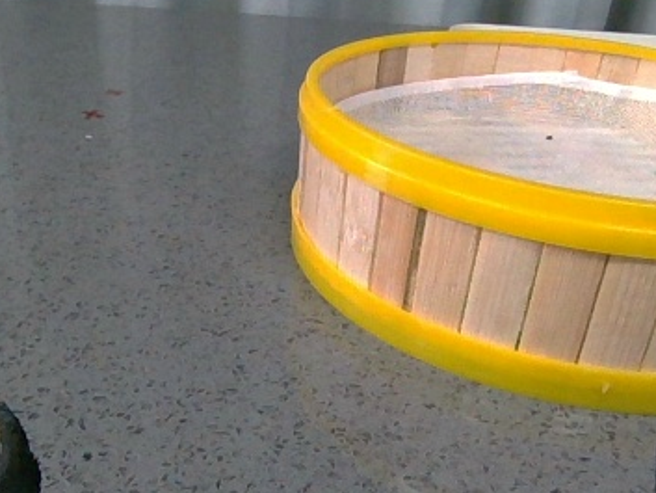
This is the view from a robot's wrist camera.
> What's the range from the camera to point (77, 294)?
It's about 26.2 cm away.
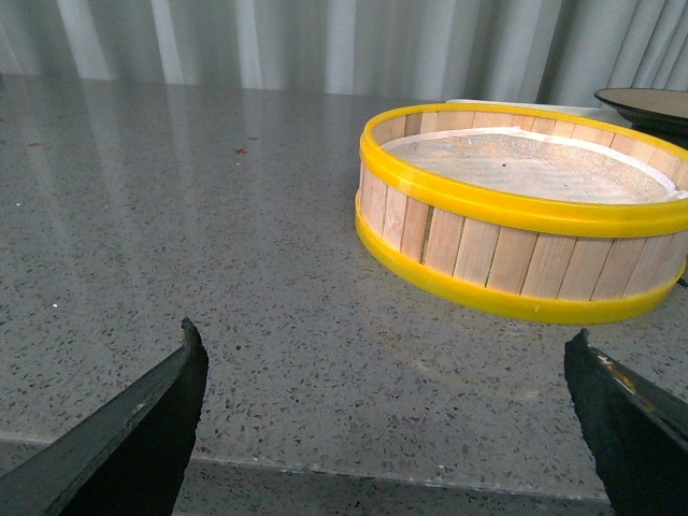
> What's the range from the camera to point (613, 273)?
It's about 21.1 cm away.
